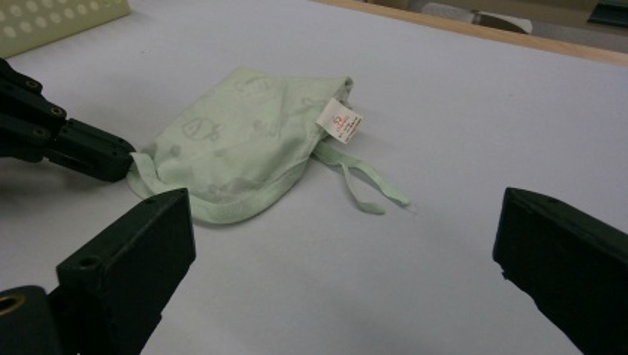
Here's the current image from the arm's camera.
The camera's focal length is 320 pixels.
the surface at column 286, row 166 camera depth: 206 millimeters
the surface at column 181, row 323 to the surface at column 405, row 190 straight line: 141 millimeters
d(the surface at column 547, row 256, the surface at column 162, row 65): 337 millimeters
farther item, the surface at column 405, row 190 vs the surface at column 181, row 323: The surface at column 405, row 190
